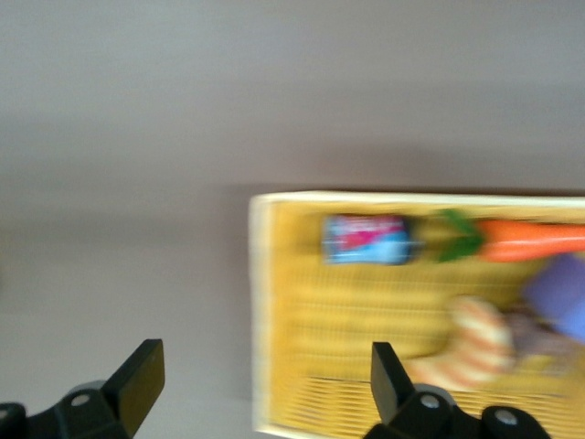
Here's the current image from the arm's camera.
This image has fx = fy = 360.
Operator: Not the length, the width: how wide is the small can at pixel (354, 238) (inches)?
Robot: 1.6 inches.
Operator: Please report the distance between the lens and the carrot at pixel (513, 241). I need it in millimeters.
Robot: 318 millimeters.
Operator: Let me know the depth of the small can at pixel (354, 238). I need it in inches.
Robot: 12.3 inches.
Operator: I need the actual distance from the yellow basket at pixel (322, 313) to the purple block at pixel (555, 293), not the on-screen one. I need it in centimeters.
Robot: 23.3 centimeters.
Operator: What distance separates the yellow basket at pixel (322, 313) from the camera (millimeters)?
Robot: 395 millimeters.
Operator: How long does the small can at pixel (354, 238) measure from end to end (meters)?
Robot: 0.077 meters.
